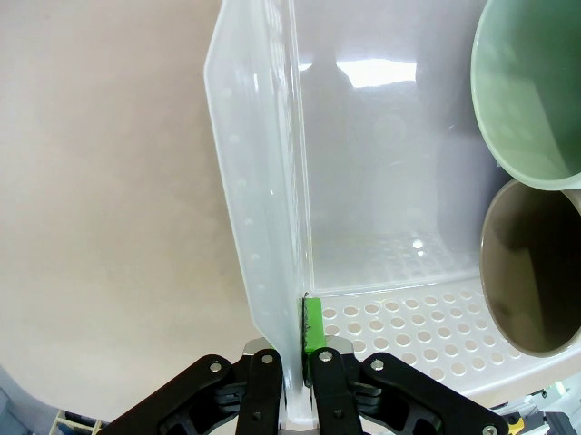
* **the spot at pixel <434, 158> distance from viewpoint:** 6.1 inches.
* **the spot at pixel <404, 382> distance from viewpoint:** 3.2 inches.
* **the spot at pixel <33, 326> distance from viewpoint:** 8.8 inches.
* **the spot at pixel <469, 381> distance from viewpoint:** 5.5 inches.
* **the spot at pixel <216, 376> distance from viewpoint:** 3.5 inches.
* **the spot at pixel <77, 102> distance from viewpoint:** 5.3 inches.
